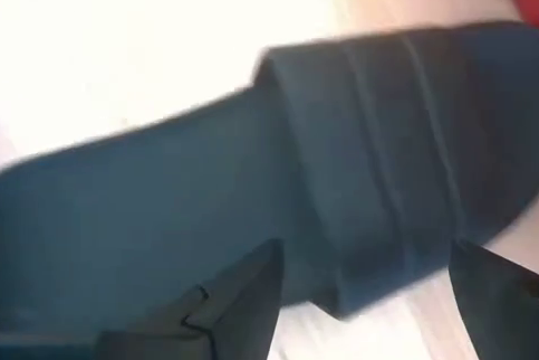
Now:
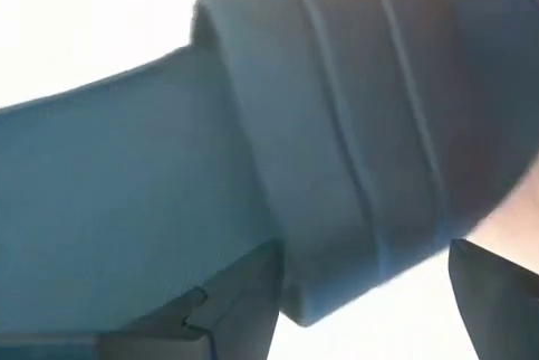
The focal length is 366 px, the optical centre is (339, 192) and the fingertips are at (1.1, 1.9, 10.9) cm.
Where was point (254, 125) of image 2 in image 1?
[307, 151]
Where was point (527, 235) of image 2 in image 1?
out of view
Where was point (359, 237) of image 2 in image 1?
[388, 240]
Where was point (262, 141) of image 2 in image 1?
[313, 164]
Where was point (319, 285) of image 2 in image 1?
[354, 284]
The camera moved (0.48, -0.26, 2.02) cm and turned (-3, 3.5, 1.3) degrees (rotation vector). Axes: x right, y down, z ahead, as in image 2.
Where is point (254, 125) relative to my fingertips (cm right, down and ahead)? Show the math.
Match in image 1: (307, 151)
Lens distortion: small
Without the rotation = (307, 151) rotated by (3, -3.5, -1.3) degrees = (283, 132)
Shift in x = 283 − 254 = 29 px
Pixels from centre = 283 − 339 = -56 px
Depth = (focal length × move right − pixels from centre × move ahead) / shift = (366 × 0.48 − (-56) × 2.02) / 29 = (175.68 − (-113.12)) / 29 = 288.8 / 29 = 10.0 cm
Right of the camera = (x − centre x) × depth / focal length = (254 − 339) × 10.0 / 366 = -2.3 cm
Down from the camera = (y − centre y) × depth / focal length = (125 − 192) × 10.0 / 366 = -1.8 cm
From the fingertips = (right, down, depth) − fingertips = (-2.3, -1.8, 10.0) − (1.1, 1.9, 10.9) = (-3.4, -3.7, -0.9) cm
Would closing now pinch that exact spot? no
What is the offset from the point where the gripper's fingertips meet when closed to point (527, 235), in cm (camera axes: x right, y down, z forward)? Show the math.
Match in image 1: out of view, so can't triangulate
Estimated depth ≈ 18.4 cm
Right of the camera = (x − centre x) × depth / focal length = (527 − 339) × 18.4 / 366 = 9.5 cm
Down from the camera = (y − centre y) × depth / focal length = (235 − 192) × 18.4 / 366 = 2.2 cm
From the fingertips = (right, down, depth) − fingertips = (9.5, 2.2, 18.4) − (1.1, 1.9, 10.9) = (8.4, 0.3, 7.5) cm
Would closing now pinch that exact spot? no
